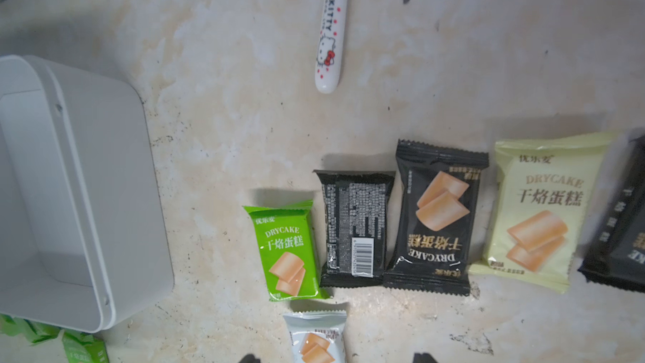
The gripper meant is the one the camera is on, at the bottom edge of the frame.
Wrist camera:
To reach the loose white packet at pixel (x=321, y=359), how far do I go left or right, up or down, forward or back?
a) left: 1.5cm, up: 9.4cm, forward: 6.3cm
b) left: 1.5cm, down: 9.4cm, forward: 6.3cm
b)
